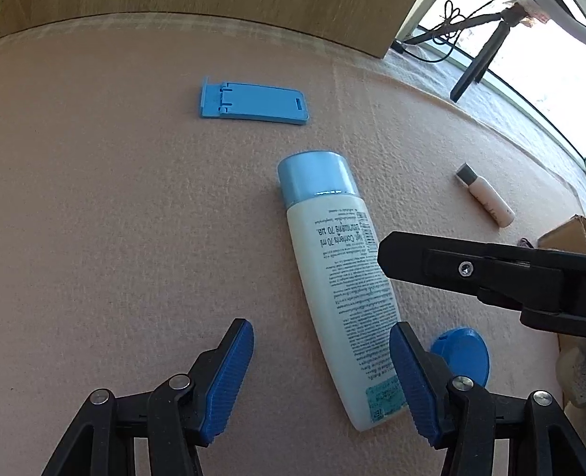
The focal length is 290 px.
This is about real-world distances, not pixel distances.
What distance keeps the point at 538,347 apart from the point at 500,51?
0.558 meters

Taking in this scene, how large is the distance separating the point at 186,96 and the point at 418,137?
20.0 cm

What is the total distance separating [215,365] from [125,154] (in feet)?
0.439

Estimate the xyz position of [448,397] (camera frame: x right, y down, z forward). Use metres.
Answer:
(0.044, 0.046, 0.065)

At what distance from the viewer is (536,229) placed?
0.259 meters

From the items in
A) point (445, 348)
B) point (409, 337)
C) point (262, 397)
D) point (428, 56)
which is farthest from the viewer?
point (428, 56)

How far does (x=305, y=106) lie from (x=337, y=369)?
17.7 centimetres

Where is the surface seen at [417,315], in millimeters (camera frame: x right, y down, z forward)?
(75, 47, 160)

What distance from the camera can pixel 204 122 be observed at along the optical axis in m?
0.174

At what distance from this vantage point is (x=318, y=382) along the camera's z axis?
0.128m

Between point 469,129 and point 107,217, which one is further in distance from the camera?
point 469,129

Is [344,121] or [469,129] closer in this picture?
[344,121]

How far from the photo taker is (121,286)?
12.0cm

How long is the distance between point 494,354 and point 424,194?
0.137 meters

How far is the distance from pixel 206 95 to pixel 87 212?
0.367 feet

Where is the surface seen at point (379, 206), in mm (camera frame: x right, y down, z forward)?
(57, -21, 187)

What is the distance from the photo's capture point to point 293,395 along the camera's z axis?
4.84 inches

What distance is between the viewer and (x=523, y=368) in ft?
0.554

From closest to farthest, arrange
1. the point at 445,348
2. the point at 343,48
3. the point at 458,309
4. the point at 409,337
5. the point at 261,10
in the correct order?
the point at 409,337 < the point at 445,348 < the point at 458,309 < the point at 261,10 < the point at 343,48

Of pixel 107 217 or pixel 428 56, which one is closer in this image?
pixel 107 217

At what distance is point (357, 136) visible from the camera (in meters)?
0.211

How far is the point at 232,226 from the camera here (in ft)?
0.493

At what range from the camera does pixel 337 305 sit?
122 millimetres
